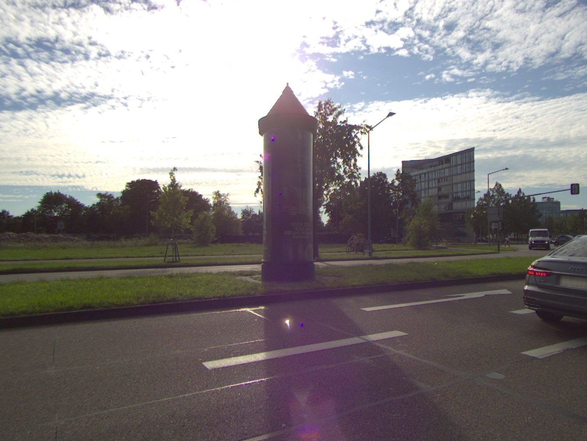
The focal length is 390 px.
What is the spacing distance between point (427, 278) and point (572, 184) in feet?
115

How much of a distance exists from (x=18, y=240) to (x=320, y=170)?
5168cm

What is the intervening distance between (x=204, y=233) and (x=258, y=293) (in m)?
56.0

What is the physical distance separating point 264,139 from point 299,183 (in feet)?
5.02

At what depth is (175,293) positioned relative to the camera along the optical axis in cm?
733

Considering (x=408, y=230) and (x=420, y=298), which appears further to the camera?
(x=408, y=230)

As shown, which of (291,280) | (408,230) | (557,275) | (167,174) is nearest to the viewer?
(557,275)

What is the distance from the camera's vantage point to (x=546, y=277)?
5729 mm

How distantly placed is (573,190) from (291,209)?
3771cm

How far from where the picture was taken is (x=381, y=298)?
8.36 m

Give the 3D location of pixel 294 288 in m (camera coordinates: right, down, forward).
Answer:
(0.02, 1.46, 8.55)

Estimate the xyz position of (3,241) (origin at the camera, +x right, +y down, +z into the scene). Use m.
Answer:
(-39.36, 2.73, 51.19)

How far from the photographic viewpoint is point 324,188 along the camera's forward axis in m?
27.0

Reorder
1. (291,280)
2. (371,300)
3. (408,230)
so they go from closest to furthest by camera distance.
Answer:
(371,300) < (291,280) < (408,230)

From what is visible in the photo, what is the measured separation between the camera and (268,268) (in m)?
10.3

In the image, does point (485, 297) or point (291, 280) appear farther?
point (291, 280)

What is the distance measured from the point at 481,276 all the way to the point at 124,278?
33.9ft

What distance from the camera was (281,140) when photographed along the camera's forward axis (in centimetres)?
1042

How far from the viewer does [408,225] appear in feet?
147

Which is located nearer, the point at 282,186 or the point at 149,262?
the point at 282,186

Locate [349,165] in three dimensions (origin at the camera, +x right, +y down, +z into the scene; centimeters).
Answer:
(388, -372, 2719)

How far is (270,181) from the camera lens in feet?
34.2

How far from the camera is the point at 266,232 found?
34.8 feet
